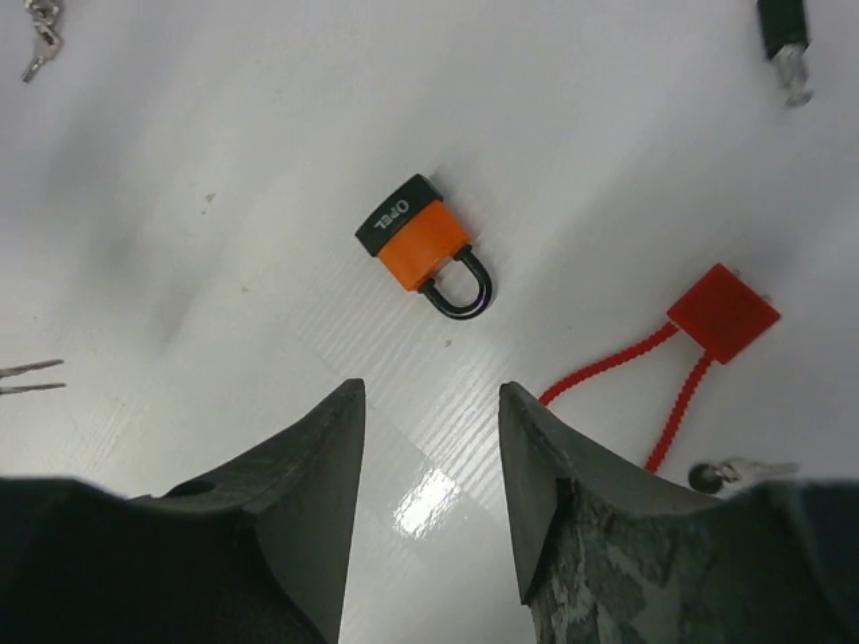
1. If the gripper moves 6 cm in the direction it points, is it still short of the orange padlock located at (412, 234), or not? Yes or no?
yes
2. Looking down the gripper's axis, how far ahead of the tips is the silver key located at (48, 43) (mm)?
roughly 285 mm
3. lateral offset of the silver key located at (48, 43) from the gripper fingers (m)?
left: 0.257 m
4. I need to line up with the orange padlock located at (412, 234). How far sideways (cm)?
left: 1.0 cm
